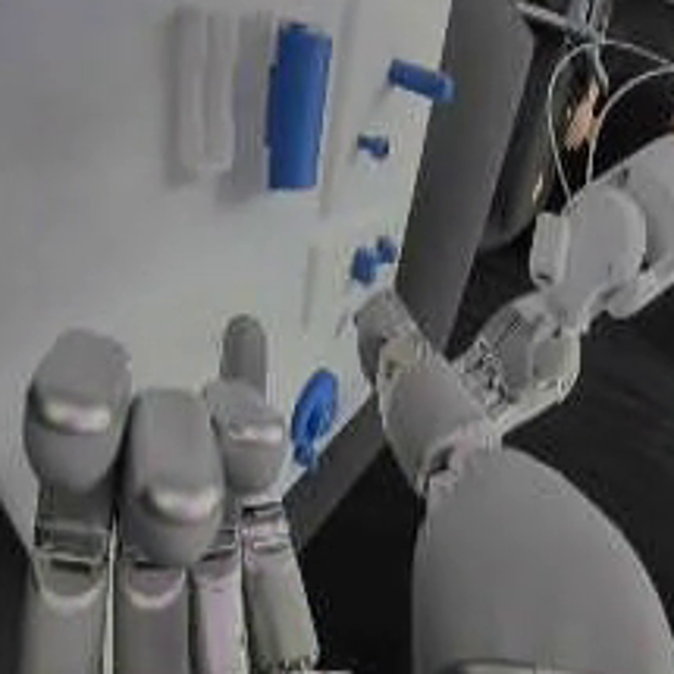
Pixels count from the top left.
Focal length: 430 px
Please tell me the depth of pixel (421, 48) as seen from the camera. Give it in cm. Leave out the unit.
30.0

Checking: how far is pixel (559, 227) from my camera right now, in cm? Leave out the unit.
35.9

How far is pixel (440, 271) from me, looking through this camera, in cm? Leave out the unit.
56.6

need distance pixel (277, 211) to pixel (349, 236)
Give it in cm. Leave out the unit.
9.2

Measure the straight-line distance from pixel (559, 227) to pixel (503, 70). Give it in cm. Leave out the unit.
23.8

